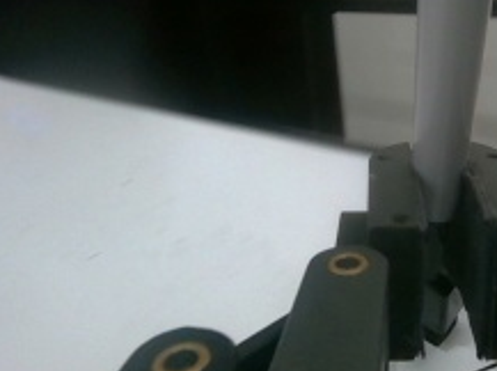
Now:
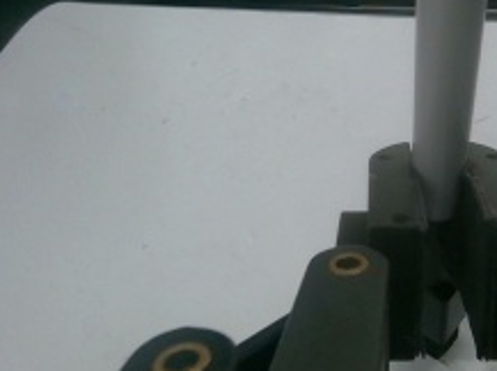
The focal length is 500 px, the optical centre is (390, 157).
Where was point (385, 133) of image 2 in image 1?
hidden
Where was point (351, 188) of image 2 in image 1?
out of view
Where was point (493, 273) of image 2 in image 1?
on the gripper
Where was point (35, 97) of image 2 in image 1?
out of view
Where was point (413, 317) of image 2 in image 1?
on the gripper
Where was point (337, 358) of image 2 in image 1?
on the gripper
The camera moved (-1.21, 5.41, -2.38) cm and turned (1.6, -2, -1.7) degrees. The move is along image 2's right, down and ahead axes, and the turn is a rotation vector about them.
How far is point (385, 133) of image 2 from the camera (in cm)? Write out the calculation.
Same point in image 1: hidden, so can't triangulate
Depth: about 16.5 cm
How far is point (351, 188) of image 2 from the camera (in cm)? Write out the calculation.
Same point in image 1: out of view, so can't triangulate
Depth: about 16.0 cm
